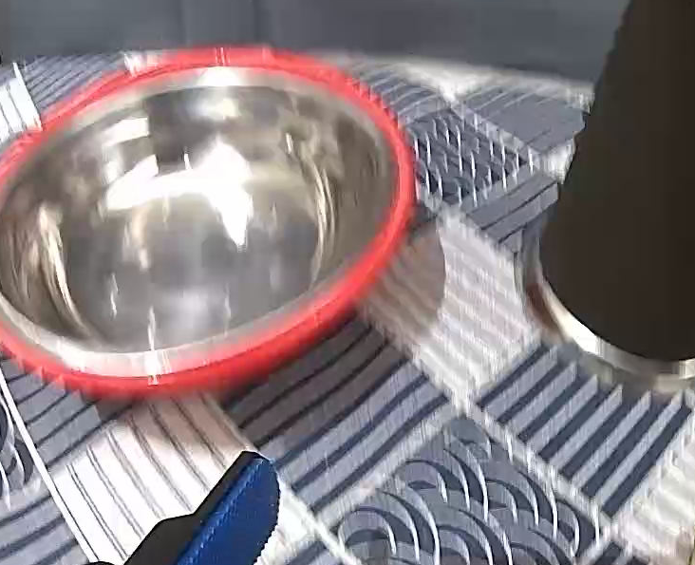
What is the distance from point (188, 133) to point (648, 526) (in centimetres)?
26.0

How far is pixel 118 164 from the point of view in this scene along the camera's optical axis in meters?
0.257

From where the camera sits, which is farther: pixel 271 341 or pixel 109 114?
pixel 109 114

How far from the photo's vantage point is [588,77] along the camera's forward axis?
35.7 cm

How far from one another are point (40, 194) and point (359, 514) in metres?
0.186

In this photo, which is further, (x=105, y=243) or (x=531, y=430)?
(x=105, y=243)

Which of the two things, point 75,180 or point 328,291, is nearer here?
point 328,291

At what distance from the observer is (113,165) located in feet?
0.841

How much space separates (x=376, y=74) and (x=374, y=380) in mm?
222

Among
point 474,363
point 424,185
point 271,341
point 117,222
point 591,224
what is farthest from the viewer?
point 424,185

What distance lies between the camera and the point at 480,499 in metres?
0.194

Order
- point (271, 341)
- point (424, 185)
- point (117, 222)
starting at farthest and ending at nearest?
point (424, 185)
point (117, 222)
point (271, 341)

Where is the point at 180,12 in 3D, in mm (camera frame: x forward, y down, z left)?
(357, -177, 122)

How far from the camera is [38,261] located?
0.215 meters

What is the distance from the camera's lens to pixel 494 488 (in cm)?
19.6

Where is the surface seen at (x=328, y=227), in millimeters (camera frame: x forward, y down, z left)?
(233, -22, 8)

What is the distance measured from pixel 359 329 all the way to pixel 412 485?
0.069 meters

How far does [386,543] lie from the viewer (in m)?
0.185

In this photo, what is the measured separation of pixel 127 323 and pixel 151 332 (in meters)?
0.012

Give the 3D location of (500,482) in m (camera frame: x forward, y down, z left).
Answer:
(0.198, 0.073, -0.053)

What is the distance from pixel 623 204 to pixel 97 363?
176 millimetres

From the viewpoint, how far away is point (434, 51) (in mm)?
362

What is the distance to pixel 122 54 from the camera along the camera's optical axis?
1.251ft
